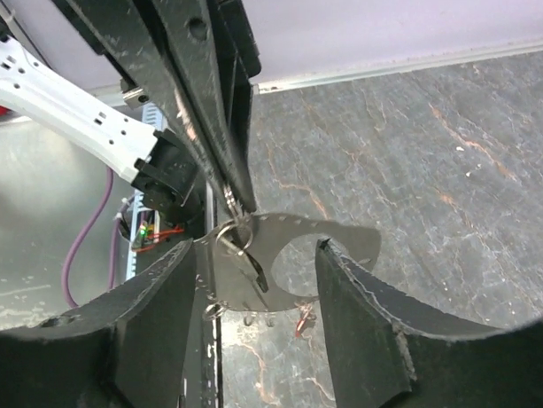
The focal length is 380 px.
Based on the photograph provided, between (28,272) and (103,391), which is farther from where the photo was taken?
(28,272)

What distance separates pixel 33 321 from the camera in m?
0.513

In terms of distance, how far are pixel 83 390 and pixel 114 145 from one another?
0.413 m

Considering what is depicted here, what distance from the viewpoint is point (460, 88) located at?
653 millimetres

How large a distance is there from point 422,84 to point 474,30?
180 millimetres

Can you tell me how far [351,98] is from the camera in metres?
0.668

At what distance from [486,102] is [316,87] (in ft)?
0.917

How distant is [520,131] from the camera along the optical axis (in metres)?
0.596

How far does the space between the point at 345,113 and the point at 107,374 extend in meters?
0.633

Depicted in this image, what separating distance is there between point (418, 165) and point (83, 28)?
522 millimetres

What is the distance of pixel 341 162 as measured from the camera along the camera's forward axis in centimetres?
60.1

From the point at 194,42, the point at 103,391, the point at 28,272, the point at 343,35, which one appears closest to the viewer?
the point at 103,391

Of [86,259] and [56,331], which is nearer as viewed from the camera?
[56,331]

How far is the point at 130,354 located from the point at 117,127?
16.18 inches

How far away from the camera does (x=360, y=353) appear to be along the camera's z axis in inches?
3.39

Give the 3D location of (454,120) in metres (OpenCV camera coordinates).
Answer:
(0.294, -0.134, 0.621)

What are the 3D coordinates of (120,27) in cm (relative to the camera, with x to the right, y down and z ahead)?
(-5.8, -6.8, 14.4)

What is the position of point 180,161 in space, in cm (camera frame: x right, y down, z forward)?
(-11.2, -5.2, 46.7)

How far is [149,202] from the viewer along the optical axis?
0.486m

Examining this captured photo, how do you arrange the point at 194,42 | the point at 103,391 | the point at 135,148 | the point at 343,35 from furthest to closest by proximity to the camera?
the point at 343,35 > the point at 135,148 > the point at 194,42 > the point at 103,391

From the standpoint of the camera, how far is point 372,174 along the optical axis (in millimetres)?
584

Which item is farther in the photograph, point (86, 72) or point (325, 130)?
point (86, 72)

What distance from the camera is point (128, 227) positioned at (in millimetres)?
575
